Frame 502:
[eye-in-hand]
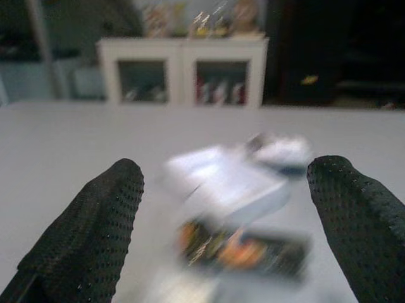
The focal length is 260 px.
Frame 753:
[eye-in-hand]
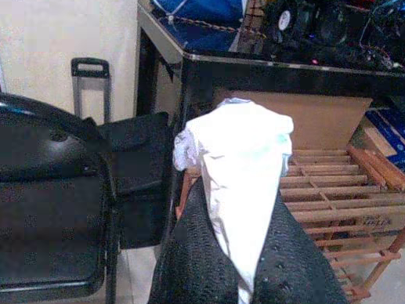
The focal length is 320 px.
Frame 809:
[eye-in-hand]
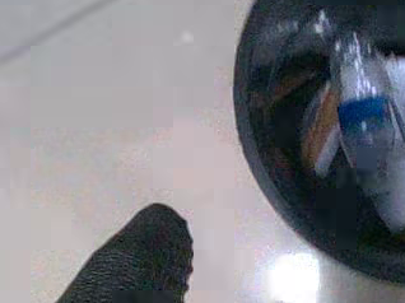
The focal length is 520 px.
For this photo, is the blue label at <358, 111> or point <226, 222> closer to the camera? the blue label at <358, 111>
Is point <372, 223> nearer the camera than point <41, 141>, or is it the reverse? point <372, 223>
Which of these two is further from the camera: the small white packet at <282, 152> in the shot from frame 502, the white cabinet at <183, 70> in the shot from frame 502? the white cabinet
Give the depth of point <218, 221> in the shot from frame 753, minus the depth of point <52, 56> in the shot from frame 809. -0.599 metres
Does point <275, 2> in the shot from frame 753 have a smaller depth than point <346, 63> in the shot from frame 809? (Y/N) N
